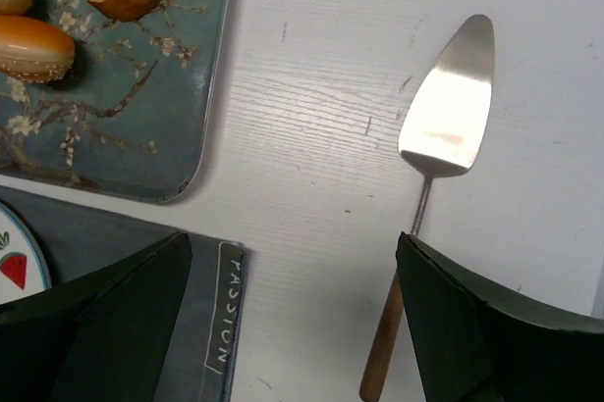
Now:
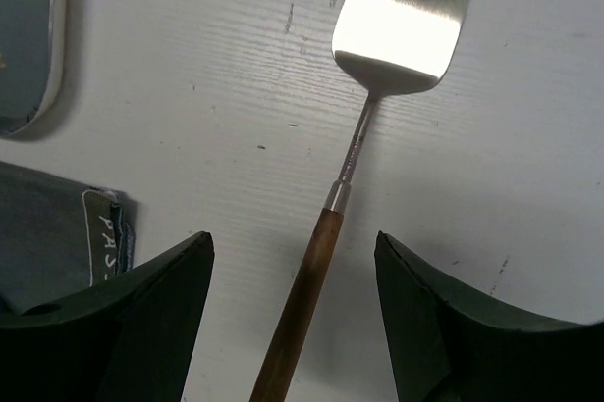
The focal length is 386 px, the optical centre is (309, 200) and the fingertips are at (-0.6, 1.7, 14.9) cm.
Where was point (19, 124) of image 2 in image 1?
[171, 194]
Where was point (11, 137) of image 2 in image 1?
[162, 203]
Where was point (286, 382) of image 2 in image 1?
[385, 370]
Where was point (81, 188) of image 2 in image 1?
[216, 240]
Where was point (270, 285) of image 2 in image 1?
[353, 310]
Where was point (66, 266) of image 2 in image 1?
[194, 298]
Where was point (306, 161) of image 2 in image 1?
[380, 221]
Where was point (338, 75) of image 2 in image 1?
[402, 163]
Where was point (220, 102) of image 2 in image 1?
[318, 180]
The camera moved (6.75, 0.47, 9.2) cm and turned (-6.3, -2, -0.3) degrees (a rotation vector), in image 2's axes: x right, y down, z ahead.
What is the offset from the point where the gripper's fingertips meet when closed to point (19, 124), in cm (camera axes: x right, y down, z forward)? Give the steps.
Same point in image 1: (171, 194)
Lens distortion: small
Corrected for the turn = (171, 194) rotated by (6.3, 2, 0.3) degrees = (185, 151)
Parallax in x = 185 - 19 = 166 px
Pixels from centre = 185 - 309 = -124 px
Depth = (focal length · move right - pixels from centre · move ahead) / parallax = (386 · 6.75 - (-124) · 9.2) / 166 = (2605.5 - (-1140.8)) / 166 = 3746.3 / 166 = 22.6 cm
Right of the camera ≈ -17.3 cm
Down from the camera ≈ -4.5 cm
From the fingertips = (right, down, depth) - fingertips = (-17.3, -4.5, 22.6) - (-0.6, 1.7, 14.9) = (-16.7, -6.2, 7.7) cm
Is that point where the fingertips would close? no
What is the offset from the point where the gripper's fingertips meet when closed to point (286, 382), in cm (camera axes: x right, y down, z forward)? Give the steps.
Same point in image 1: (385, 370)
Lens distortion: small
Corrected for the turn = (385, 370) rotated by (6.3, 2, 0.3) degrees = (395, 323)
Parallax in x = 395 - 286 = 109 px
Pixels from centre = 395 - 309 = 86 px
Depth = (focal length · move right - pixels from centre · move ahead) / parallax = (386 · 6.75 - 86 · 9.2) / 109 = (2605.5 - 791.2) / 109 = 1814.3 / 109 = 16.6 cm
Right of the camera = (x - centre x) · depth / focal length = (286 - 309) · 16.6 / 386 = -1.0 cm
Down from the camera = (y - centre y) · depth / focal length = (382 - 200) · 16.6 / 386 = 7.8 cm
From the fingertips = (right, down, depth) - fingertips = (-1.0, 7.8, 16.6) - (-0.6, 1.7, 14.9) = (-0.4, 6.1, 1.7) cm
Is that point where the fingertips would close? no
